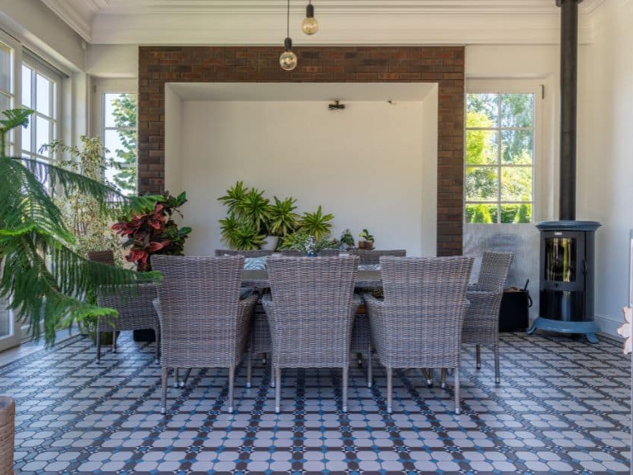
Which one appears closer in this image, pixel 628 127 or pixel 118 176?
pixel 628 127

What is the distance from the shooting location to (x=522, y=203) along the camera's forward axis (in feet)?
19.6

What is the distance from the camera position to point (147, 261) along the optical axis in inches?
175

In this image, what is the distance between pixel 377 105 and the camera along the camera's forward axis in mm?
6374

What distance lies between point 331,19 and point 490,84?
6.96 ft

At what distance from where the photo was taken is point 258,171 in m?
6.37

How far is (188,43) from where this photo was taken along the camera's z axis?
18.3ft

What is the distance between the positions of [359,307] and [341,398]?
686 mm

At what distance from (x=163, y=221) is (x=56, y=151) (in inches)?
65.5

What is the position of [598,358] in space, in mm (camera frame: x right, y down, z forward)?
(2482, 1064, 4212)

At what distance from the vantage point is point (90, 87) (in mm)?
5794

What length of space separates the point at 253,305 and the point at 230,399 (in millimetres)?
627

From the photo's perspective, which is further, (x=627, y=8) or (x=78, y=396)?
(x=627, y=8)

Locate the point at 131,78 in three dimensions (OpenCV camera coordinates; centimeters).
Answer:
(-229, -197, 587)

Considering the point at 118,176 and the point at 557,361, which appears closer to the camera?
the point at 557,361

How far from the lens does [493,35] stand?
5.59 metres

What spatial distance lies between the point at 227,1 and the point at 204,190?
231 centimetres

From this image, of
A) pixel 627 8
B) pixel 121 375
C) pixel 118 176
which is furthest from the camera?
pixel 118 176

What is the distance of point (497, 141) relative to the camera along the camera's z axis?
19.7 feet

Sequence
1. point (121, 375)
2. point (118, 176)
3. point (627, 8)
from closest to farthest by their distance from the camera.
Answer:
1. point (121, 375)
2. point (627, 8)
3. point (118, 176)

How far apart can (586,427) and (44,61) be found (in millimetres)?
5855

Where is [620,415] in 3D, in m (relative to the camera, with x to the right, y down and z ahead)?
(1.81, 1.06, 2.85)

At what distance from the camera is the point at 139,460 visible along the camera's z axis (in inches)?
88.9
